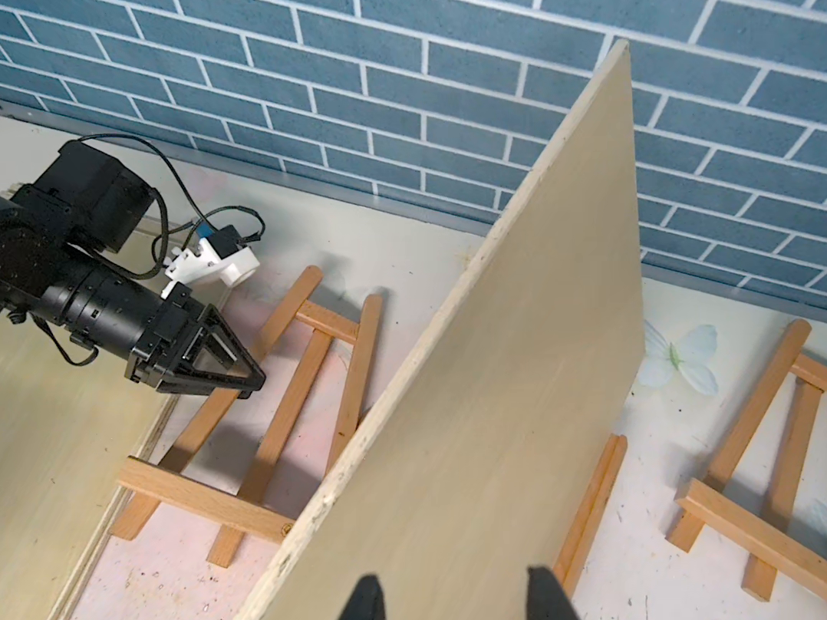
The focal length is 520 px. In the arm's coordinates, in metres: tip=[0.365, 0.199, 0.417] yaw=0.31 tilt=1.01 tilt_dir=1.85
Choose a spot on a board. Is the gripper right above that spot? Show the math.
Board: pixel (448, 495)
Spot straight below the gripper: (426, 618)
Error right in the image ≈ 0.008 m
Error up in the image ≈ 0.046 m
Image right, in the arm's axes = (cos(yaw), sin(yaw)) = (cos(0.31), sin(0.31)) = (0.952, 0.305)
Image up, in the arm's axes = (-sin(yaw), cos(yaw)) = (-0.305, 0.952)
Move = error right · image right + error up · image up = 0.008 · (0.952, 0.305) + 0.046 · (-0.305, 0.952) = (-0.006, 0.046) m
Goal = tip + move = (0.365, 0.199) + (-0.006, 0.046) = (0.359, 0.245) m
Length of the move = √((-0.006)² + 0.046²) = 0.046 m
Lined up (within 0.02 m)? 0.046 ≥ 0.02, so no
